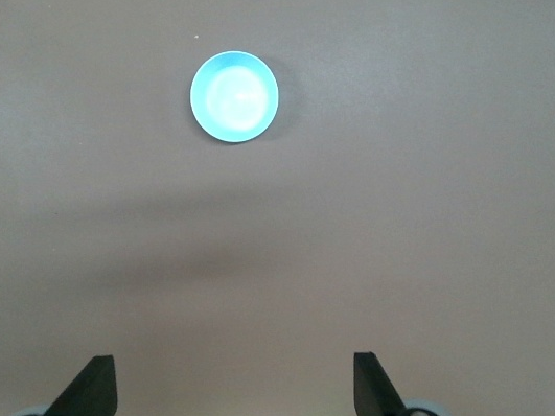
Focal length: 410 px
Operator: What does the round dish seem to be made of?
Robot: Probably smooth plastic or ceramic
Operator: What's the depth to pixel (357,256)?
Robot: It's 63.8cm away.
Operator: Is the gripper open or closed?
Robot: Open
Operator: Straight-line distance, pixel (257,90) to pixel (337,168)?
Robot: It comes to 16.5cm.
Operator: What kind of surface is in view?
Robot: It is a plain, smooth, greyish-brown flat surface, with some soft shadows on it.
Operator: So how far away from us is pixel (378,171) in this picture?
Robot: The depth is 61.5cm.
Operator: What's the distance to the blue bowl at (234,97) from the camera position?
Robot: About 58.7cm from the camera.
